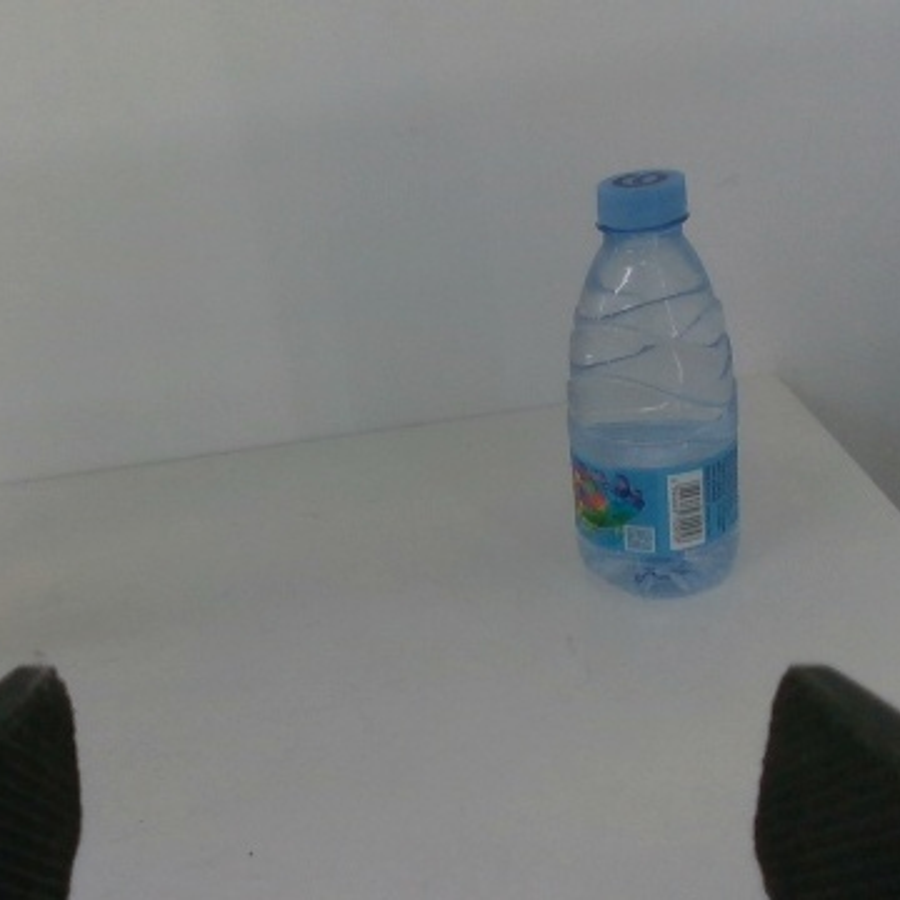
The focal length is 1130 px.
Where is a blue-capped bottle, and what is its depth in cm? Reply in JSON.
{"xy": [651, 391], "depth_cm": 41.3}
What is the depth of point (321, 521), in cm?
55.6
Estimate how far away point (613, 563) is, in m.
0.449
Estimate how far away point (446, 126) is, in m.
0.573
